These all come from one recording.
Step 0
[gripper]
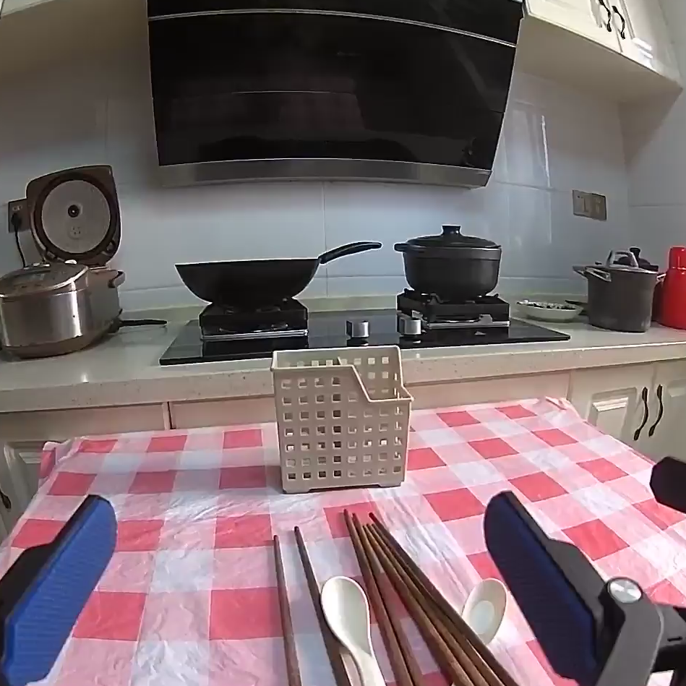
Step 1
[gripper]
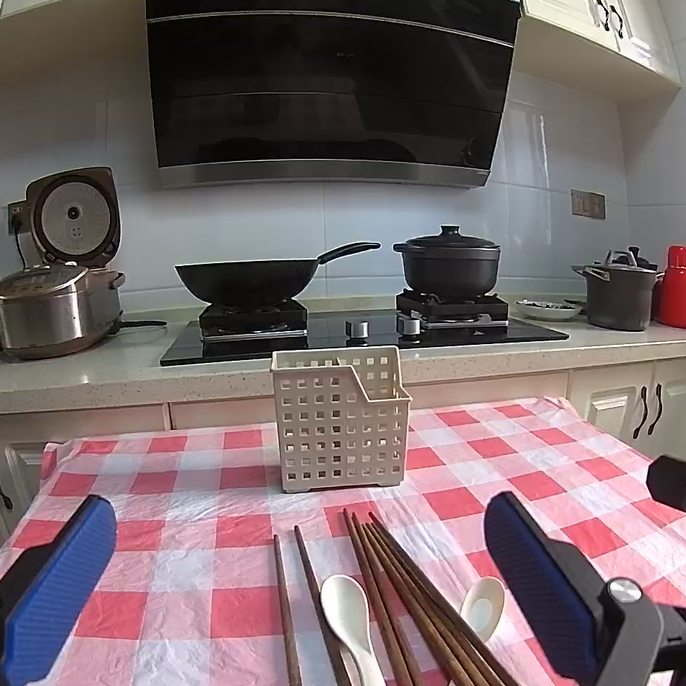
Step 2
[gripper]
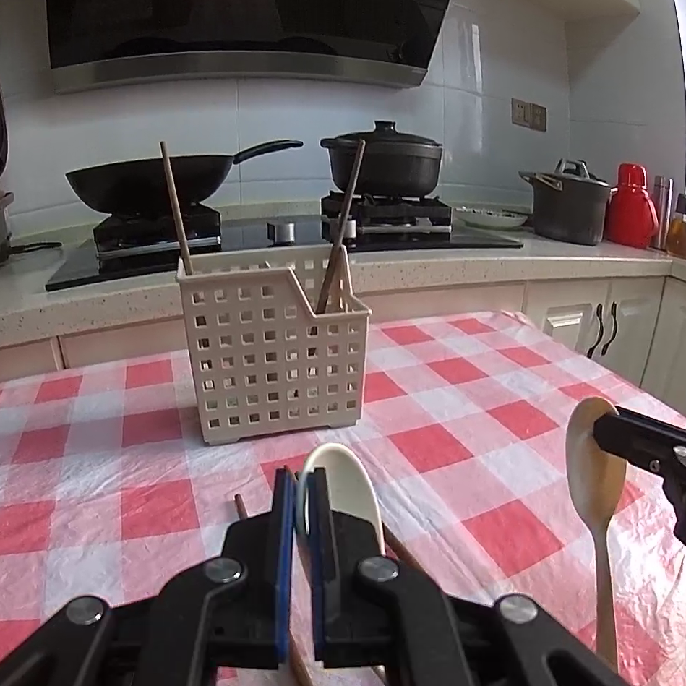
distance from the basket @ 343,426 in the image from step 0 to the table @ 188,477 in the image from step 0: 210 millimeters
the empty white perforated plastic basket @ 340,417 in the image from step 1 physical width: 143 millimeters
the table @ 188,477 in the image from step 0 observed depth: 536 millimeters
